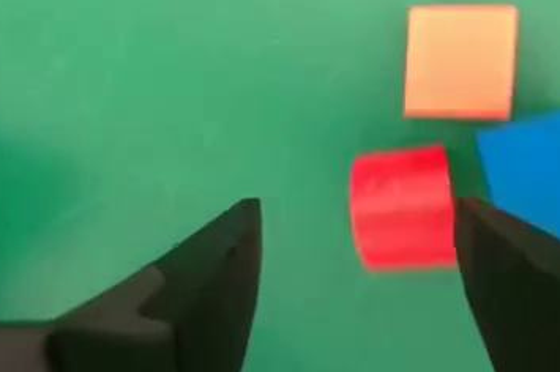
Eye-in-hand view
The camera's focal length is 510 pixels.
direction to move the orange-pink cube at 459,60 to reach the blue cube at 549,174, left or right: right
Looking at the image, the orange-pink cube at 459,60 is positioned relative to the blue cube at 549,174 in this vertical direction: up.
